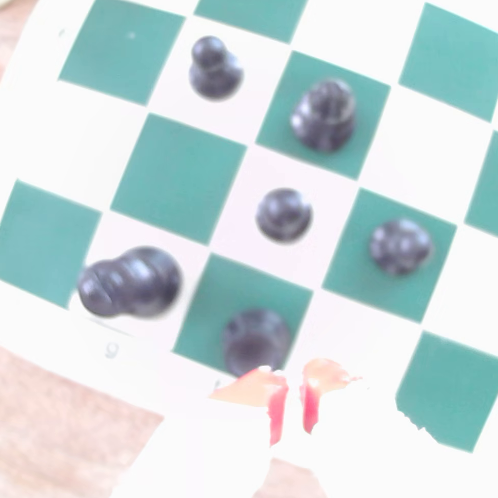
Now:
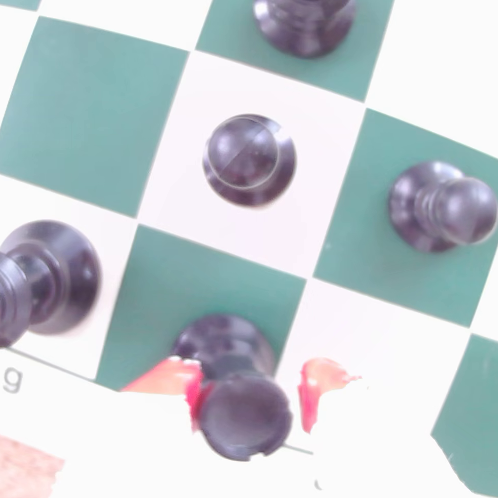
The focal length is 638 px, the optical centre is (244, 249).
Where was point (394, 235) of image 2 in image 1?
[373, 263]
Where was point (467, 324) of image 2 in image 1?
[419, 323]
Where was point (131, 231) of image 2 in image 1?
[205, 255]
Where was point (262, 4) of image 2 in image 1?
[297, 118]
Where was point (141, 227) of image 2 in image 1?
[212, 254]
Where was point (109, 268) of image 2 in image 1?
[188, 277]
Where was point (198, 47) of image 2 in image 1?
[255, 143]
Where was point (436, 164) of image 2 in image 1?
[402, 222]
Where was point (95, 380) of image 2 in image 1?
[172, 350]
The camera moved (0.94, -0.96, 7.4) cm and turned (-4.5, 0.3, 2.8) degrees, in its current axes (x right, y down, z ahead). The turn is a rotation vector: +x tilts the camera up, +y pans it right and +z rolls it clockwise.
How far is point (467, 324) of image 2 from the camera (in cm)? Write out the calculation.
In image 1: (419, 323)
Lens distortion: too large to triangulate
Depth ≈ 12.6 cm
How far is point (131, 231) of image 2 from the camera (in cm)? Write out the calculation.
In image 1: (205, 255)
Lens distortion: small
With the camera's turn undone = (205, 255) rotated by (4.5, -0.3, -2.8) degrees = (201, 207)
Parallax in x = 201 - 131 = 70 px
Pixels from centre = 201 - 244 = -43 px
Depth = (focal length * move right - pixels from centre * move ahead) / parallax = (638 * 0.94 - (-43) * 7.4) / 70 = (599.72 - (-318.2)) / 70 = 917.92 / 70 = 13.1 cm
